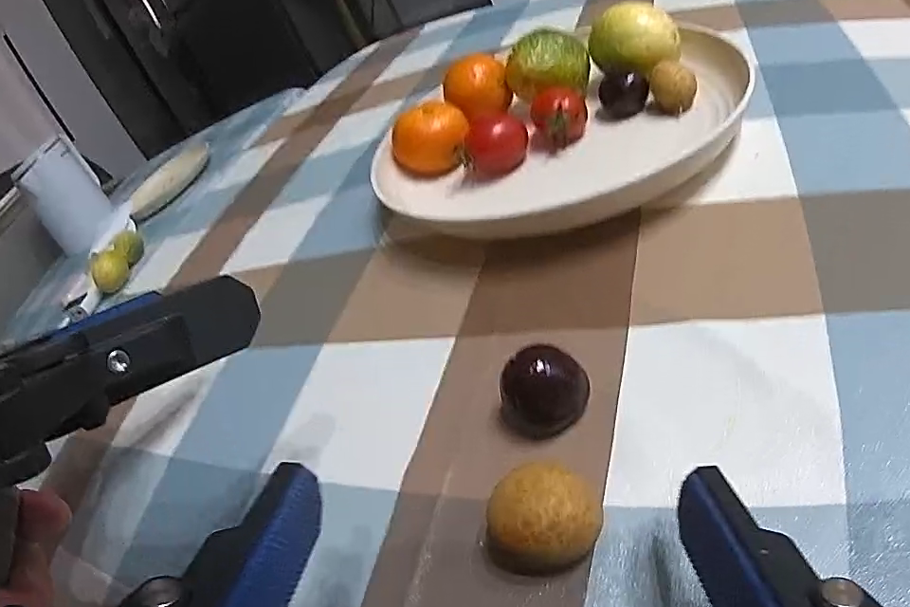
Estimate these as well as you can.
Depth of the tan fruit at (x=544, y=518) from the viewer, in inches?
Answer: about 5.1 inches
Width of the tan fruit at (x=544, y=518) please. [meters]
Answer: about 0.028 meters
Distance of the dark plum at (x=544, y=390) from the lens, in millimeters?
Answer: about 163 millimeters
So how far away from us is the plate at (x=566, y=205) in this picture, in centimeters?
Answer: about 20.3 centimeters
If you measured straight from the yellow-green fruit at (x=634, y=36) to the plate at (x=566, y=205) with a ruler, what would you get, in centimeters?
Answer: about 13.2 centimeters
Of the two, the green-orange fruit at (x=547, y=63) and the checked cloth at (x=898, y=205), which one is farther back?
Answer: the green-orange fruit
